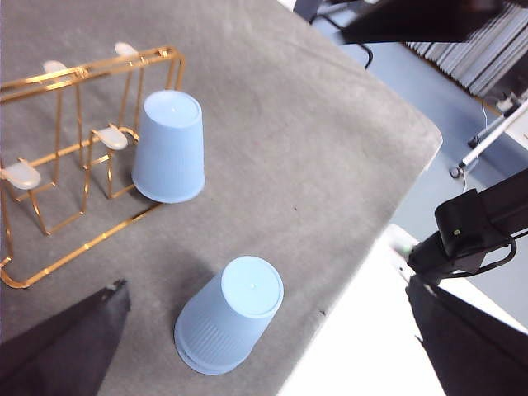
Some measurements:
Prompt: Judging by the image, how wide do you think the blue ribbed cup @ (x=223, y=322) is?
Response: 7.0 centimeters

